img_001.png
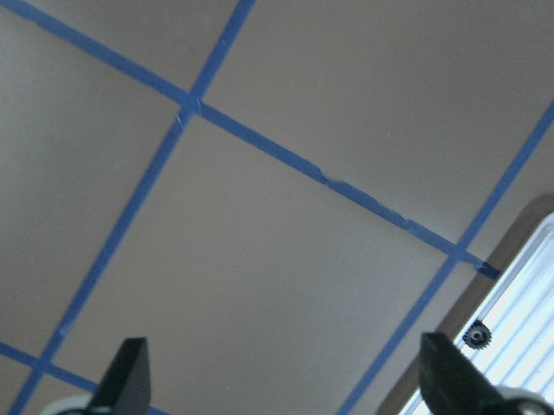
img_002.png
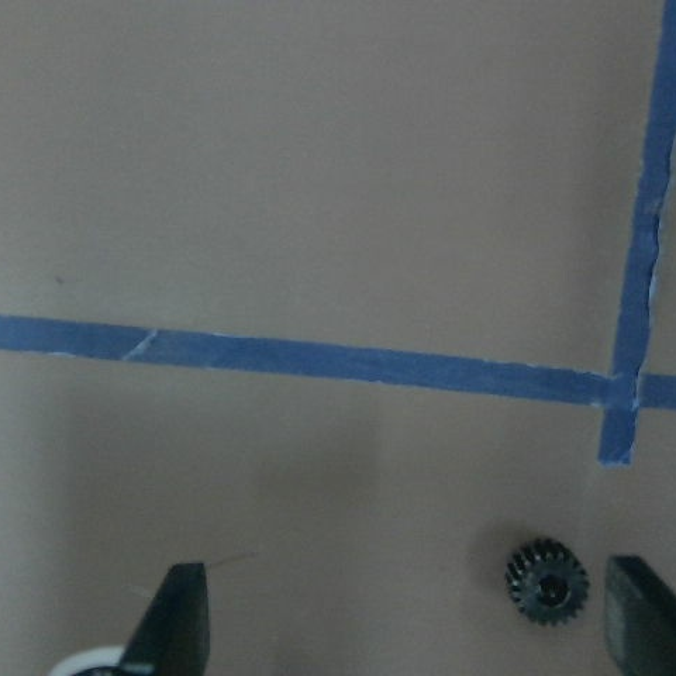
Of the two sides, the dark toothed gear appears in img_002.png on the right.
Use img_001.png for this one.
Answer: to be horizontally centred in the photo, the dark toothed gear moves left.
